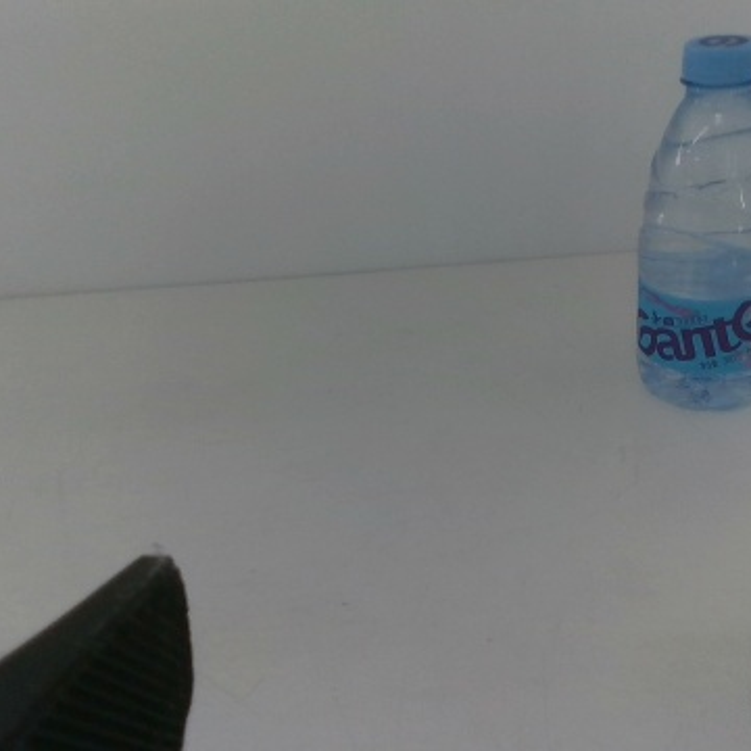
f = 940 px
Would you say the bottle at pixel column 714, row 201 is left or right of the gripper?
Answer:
right
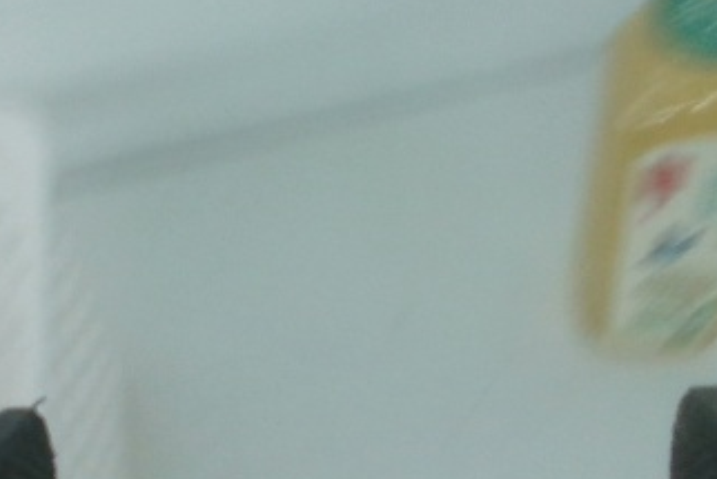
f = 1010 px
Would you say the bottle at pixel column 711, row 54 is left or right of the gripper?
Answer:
right
